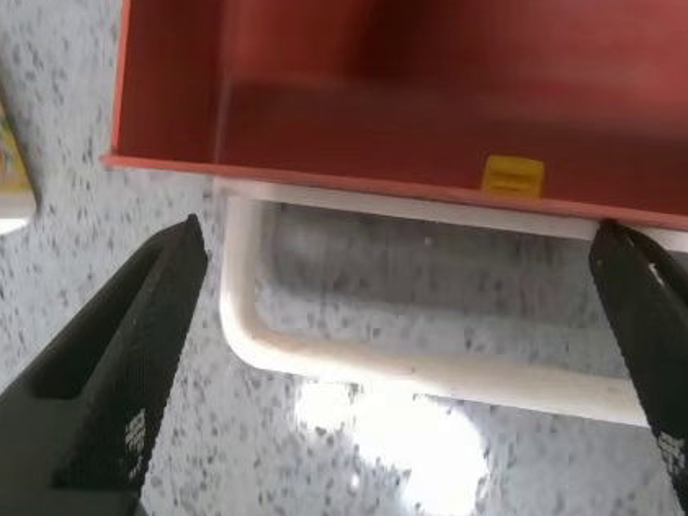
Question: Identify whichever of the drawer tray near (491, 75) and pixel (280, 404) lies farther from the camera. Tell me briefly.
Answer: Pixel (280, 404) is more distant.

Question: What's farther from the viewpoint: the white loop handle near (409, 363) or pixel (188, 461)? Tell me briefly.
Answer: The more distant is pixel (188, 461).

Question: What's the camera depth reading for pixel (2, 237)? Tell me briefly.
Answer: About 20.7 cm from the camera.

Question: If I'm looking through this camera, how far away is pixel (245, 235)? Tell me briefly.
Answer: 15.8 cm from the camera.

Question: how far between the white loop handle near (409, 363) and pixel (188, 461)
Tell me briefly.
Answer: roughly 10.9 cm

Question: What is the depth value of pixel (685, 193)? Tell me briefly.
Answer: Maybe 15.9 cm.

